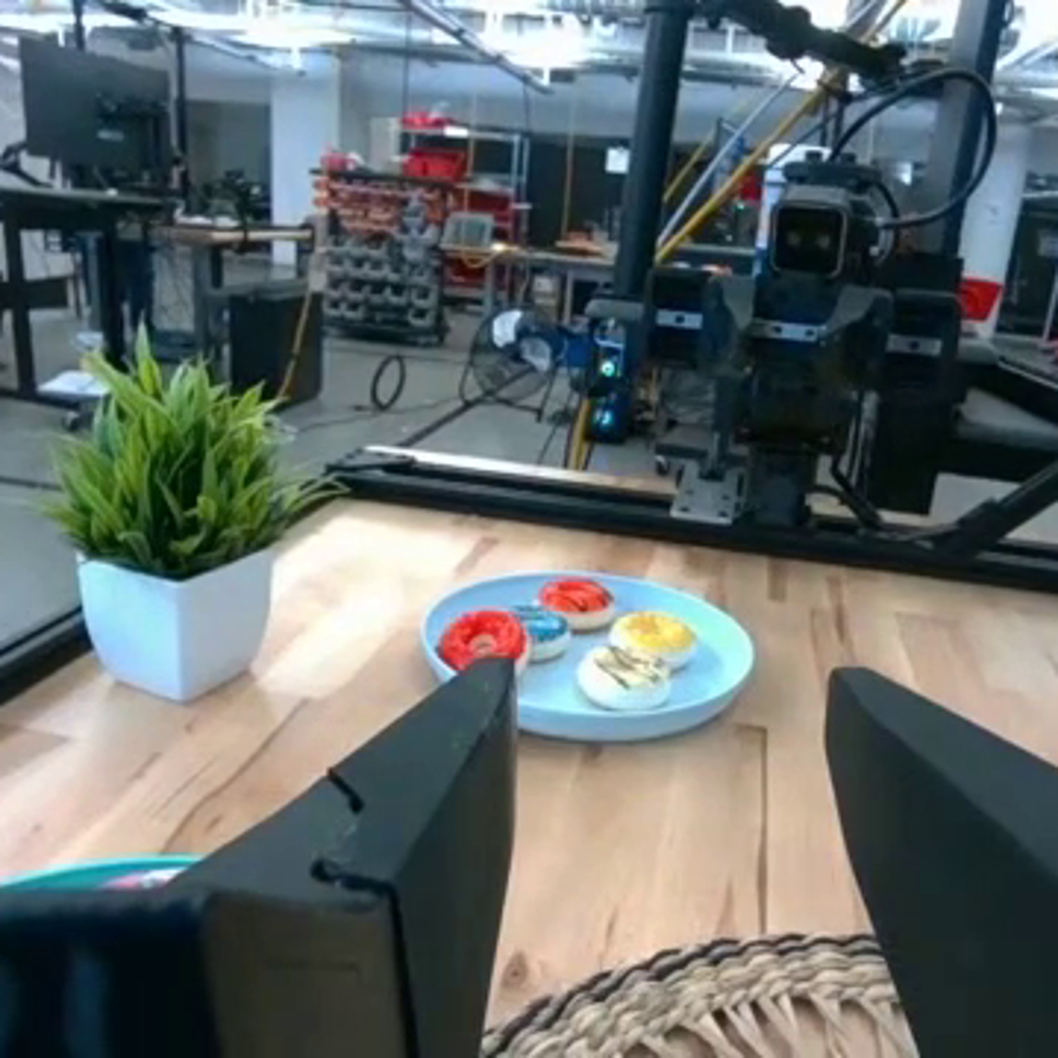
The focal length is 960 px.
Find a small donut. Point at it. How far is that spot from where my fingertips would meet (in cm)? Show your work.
Where the fingertips would meet: pixel (687, 705), depth ~ 11.0 cm
Small donut: pixel (621, 674), depth ~ 55.7 cm
Forward = object depth - fingertip depth = 55.7 - 11.0 = 44.7 cm
Right of the fingertips ~ 0.3 cm
Down from the fingertips ~ 6.0 cm
Distance = sqrt(forward**2 + right**2 + down**2) = sqrt(44.7**2 + 0.3**2 + 6.0**2) = 45.1 cm
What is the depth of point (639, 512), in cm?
87.2
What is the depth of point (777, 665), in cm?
62.9
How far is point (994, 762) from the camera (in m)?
0.081
